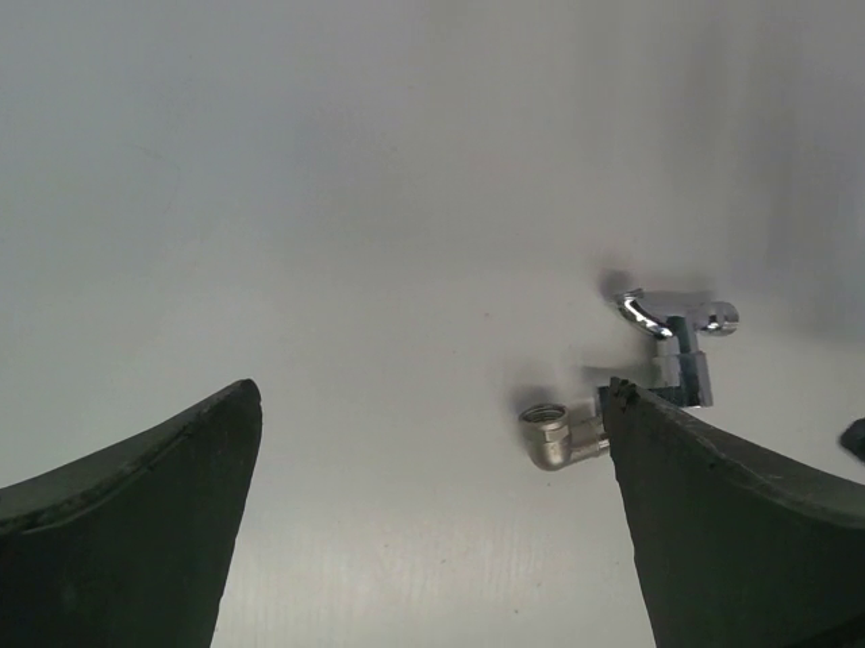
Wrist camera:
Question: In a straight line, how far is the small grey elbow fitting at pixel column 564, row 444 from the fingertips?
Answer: 155 mm away.

